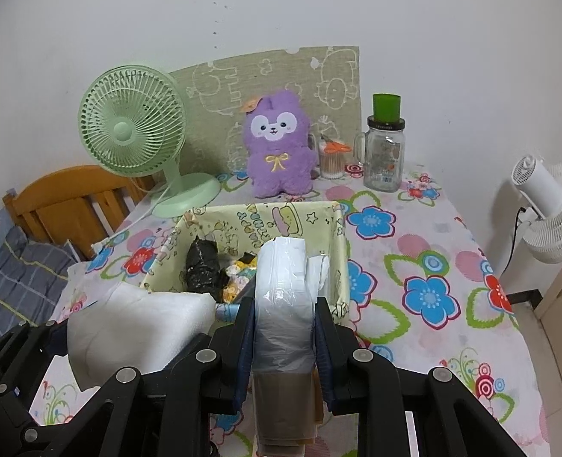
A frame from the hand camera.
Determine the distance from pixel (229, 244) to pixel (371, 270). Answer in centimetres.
19.4

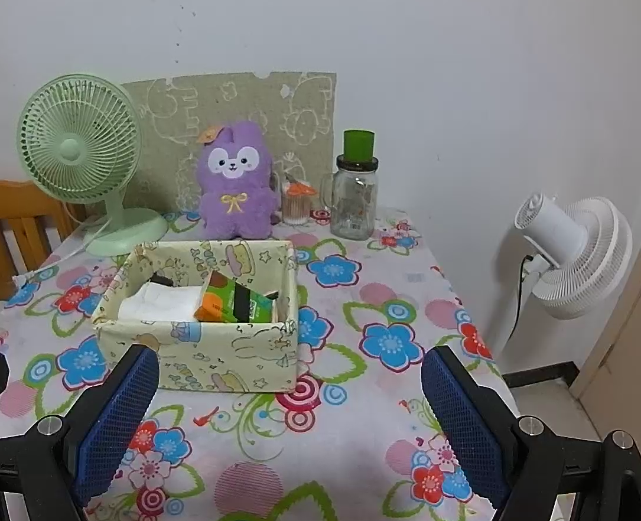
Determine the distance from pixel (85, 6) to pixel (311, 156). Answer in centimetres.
57.6

